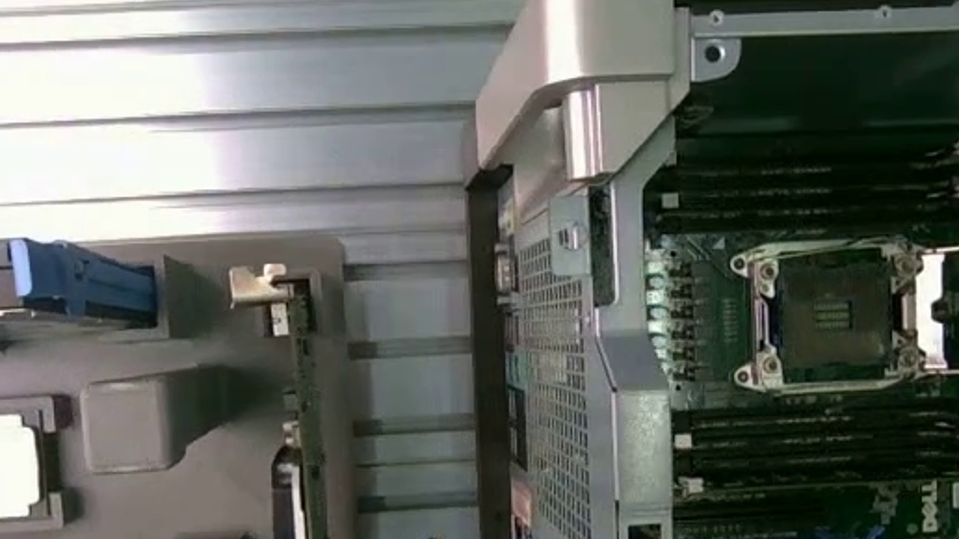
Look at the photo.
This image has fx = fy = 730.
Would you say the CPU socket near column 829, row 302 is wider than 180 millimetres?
no

